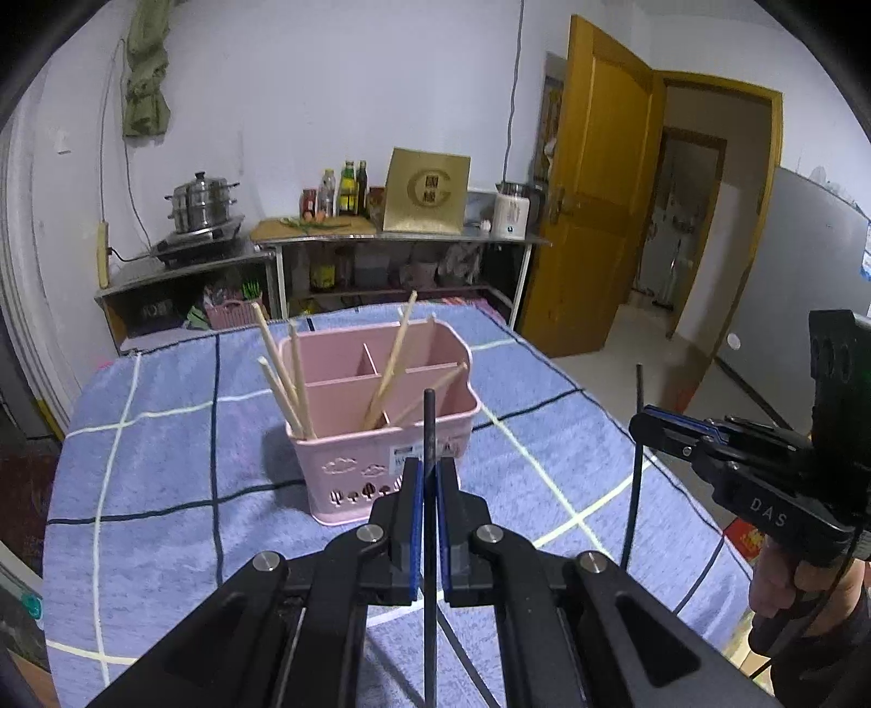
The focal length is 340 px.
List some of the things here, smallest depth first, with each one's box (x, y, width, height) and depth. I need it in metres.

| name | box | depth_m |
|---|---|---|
| pink plastic basket | [287, 320, 194, 206] | 0.240 |
| wooden chopstick | [362, 290, 56, 141] | 0.259 |
| wooden cutting board | [250, 216, 127, 27] | 1.008 |
| pink plastic basket | [206, 295, 56, 35] | 1.025 |
| gold box | [383, 148, 87, 86] | 1.041 |
| white electric kettle | [492, 182, 52, 57] | 1.187 |
| glass bottle | [356, 160, 12, 57] | 1.264 |
| glass bottle | [338, 161, 19, 55] | 1.291 |
| wooden door | [521, 16, 144, 340] | 1.292 |

